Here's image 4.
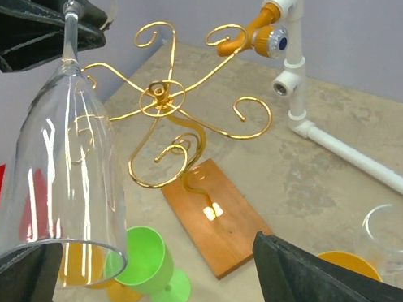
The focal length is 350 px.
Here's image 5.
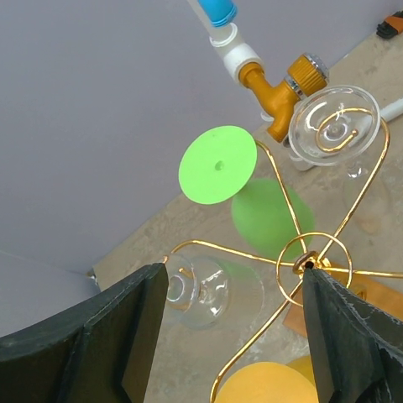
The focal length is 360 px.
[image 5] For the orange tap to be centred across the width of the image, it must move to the left.
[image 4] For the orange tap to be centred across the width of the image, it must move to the left.
